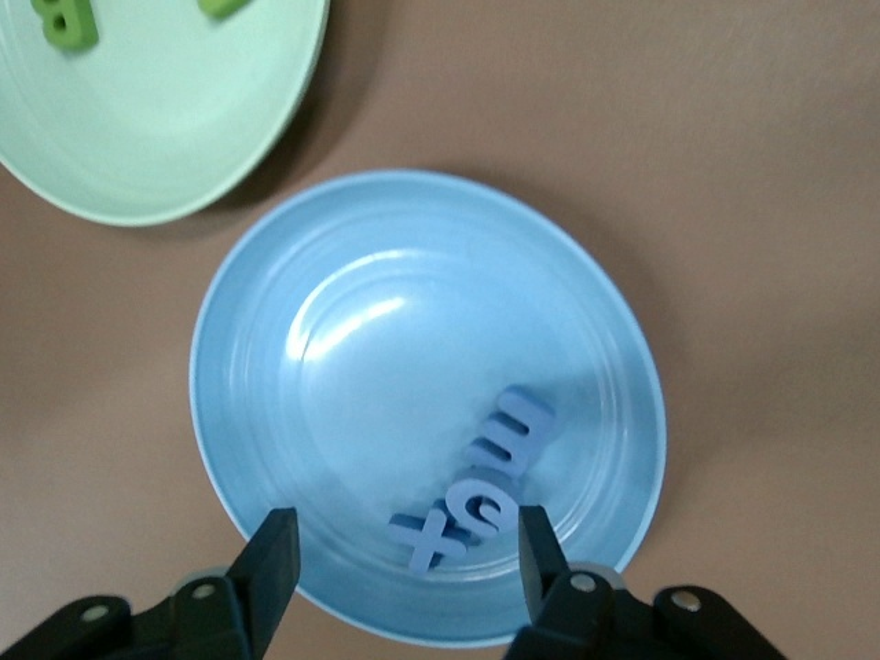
so is the blue letters at (475, 492) left of the tool tip or what
Return a boolean.
False
If the hand keeps moving straight where it points, how far until the fingertips are level with the blue letters at (475, 492)?
0.056 m.
